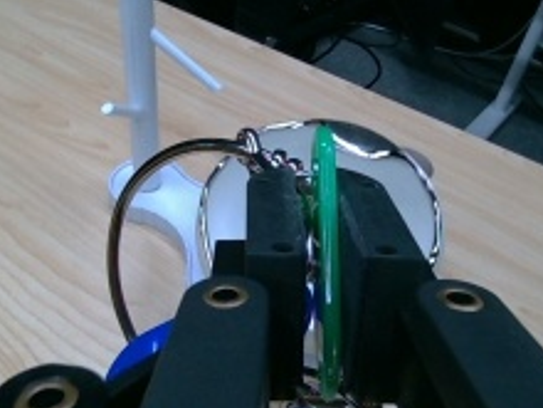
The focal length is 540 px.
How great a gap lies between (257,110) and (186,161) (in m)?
0.099

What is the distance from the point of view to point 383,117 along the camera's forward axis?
51.5 cm

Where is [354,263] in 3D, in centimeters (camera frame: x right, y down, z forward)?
(1.3, 0.9, 8.3)

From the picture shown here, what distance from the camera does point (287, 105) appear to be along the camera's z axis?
51.7 cm

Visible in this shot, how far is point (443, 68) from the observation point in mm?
1817

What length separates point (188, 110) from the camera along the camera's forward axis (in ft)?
1.647

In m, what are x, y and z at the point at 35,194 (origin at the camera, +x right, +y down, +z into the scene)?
(-0.180, -0.008, 0.408)

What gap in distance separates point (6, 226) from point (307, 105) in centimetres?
28.6

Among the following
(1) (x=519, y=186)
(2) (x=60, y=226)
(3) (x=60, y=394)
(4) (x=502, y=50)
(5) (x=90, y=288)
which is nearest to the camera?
(3) (x=60, y=394)

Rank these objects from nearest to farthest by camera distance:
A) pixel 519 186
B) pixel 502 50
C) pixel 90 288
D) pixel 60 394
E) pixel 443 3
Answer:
pixel 60 394
pixel 90 288
pixel 519 186
pixel 443 3
pixel 502 50

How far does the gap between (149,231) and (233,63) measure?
0.249 meters

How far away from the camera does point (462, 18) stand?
1.975 meters

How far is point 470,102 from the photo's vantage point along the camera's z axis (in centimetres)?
168.5

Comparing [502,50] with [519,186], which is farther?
[502,50]

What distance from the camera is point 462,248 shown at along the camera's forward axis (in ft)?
1.318

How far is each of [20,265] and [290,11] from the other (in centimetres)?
147.5

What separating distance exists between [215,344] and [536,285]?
0.374 meters

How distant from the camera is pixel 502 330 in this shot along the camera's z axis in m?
0.067

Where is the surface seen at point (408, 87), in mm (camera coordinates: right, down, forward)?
(439, -372, 1717)

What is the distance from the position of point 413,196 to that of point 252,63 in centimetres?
31.9

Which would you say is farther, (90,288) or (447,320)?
(90,288)

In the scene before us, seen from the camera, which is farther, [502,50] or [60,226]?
[502,50]

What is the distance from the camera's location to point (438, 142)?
0.493m
